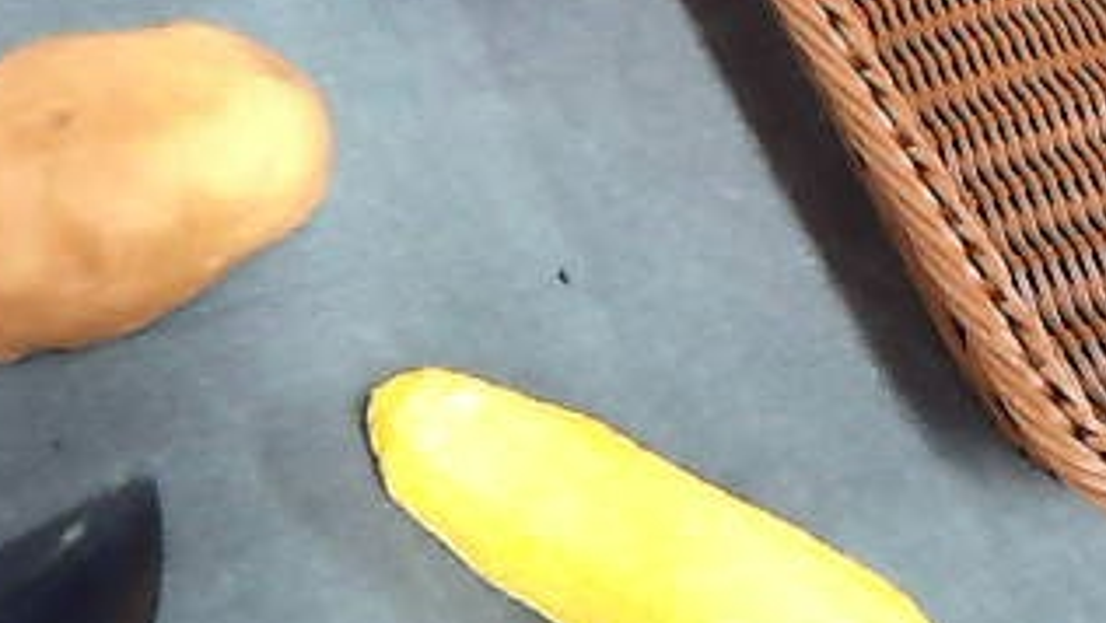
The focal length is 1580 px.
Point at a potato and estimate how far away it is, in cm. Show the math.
Position in the image: (96, 173)
Endpoints: (28, 48), (161, 314)
Size in pixels = √((161 - 28)² + (314 - 48)²) = 297 px
Physical size ≈ 6.0 cm
Distance from the camera = focal length · physical size / size in pixels = 1580 · 6.0 / 297 = 31.9 cm
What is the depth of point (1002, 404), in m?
0.353
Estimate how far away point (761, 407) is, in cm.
38.3
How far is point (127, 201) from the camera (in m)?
0.315
